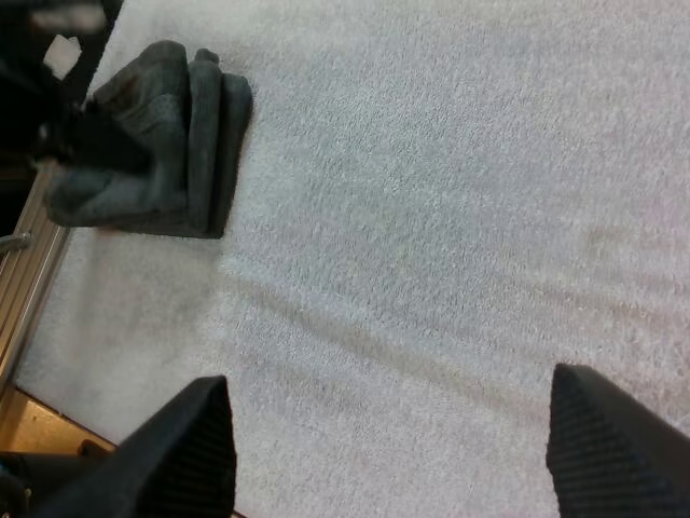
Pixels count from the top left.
* **the spot at pixel (396,329) distance to camera (inches):** 17.9
* **more remote of the spot at pixel (404,230) and the spot at pixel (613,353):** spot at pixel (404,230)
* **nearer item, the spot at pixel (468,310) vs the spot at pixel (176,384):** spot at pixel (468,310)
* **range to the spot at pixel (469,79) (inches):** 19.0
* **distance camera to the spot at pixel (526,106) (inches):** 17.8
